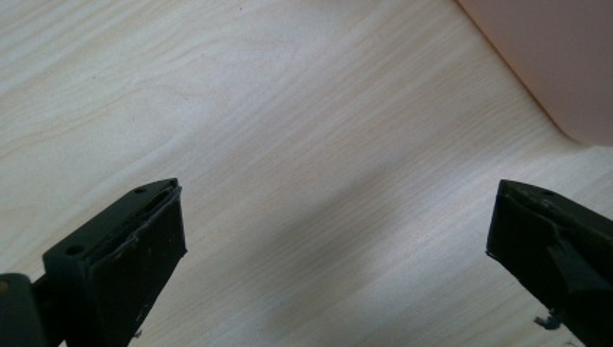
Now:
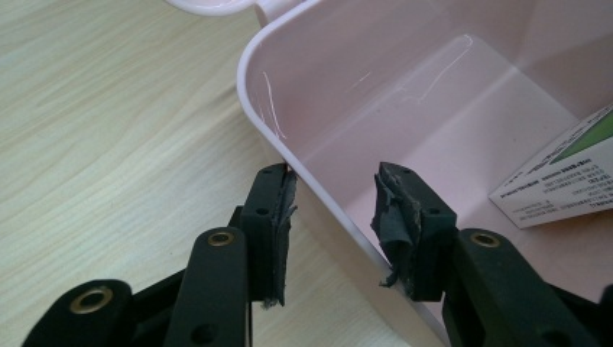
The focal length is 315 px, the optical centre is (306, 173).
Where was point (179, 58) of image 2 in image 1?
out of view
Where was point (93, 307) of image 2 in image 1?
on the gripper
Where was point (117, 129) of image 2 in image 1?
out of view
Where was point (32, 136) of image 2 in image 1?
out of view
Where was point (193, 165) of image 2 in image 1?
out of view
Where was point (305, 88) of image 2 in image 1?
out of view
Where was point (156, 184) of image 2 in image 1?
out of view
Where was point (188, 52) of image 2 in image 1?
out of view
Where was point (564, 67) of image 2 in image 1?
out of view
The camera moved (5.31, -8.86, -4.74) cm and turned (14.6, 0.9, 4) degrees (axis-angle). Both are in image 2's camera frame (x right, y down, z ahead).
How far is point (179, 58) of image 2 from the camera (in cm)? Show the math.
Match in image 1: out of view, so can't triangulate
Depth by eye ≈ 25.3 cm
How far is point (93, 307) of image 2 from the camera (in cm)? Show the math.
Match in image 1: it moves with the camera, so can't triangulate
Depth by eye ≈ 5.5 cm
